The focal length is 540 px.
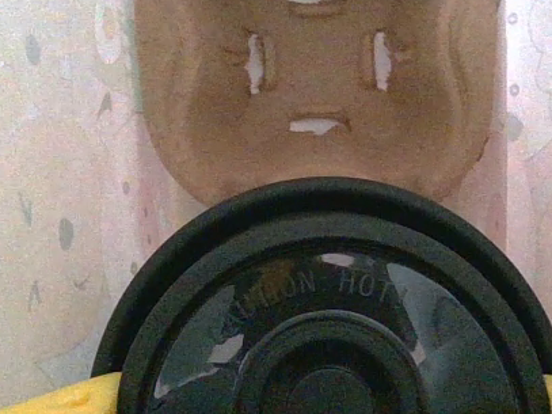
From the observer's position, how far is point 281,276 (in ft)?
0.27

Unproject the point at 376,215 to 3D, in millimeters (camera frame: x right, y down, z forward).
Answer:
(18, 1, 93)

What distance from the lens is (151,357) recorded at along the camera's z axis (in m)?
0.08

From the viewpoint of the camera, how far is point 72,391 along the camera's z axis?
0.09m

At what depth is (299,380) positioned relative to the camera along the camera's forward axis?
0.259 ft

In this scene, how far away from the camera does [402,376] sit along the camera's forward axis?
0.08 meters

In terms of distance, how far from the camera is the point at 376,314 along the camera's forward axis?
80 mm

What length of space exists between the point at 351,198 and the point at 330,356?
27 millimetres

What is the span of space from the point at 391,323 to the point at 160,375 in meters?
0.04

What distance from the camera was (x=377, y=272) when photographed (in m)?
0.08

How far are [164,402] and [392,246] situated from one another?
0.136 ft

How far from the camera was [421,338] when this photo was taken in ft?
0.26

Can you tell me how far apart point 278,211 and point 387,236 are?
0.069 feet

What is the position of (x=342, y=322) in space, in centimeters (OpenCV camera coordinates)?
(1.0, 1.7, 7.9)

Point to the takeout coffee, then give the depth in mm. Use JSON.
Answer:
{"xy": [330, 387], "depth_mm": 78}

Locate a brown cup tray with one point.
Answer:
(318, 34)
